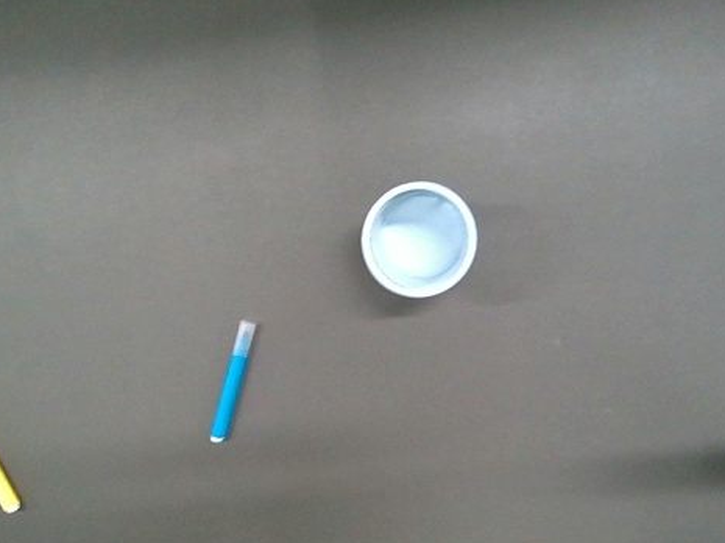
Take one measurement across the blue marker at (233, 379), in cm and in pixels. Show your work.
True size ≈ 13.1 cm
Edge pixels: (217, 442), (248, 322)
Size in pixels = √((248 − 217)² + (442 − 322)²) = 124 px
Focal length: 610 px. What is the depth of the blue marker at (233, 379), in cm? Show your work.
Depth = focal length × true size / size in pixels = 610 × 13.1 / 124 = 64.4 cm
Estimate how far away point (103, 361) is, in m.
0.637
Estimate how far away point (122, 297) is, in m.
0.619
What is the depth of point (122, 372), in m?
0.637
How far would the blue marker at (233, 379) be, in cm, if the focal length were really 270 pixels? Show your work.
Depth = focal length × true size / size in pixels = 270 × 13.1 / 124 = 28.5 cm
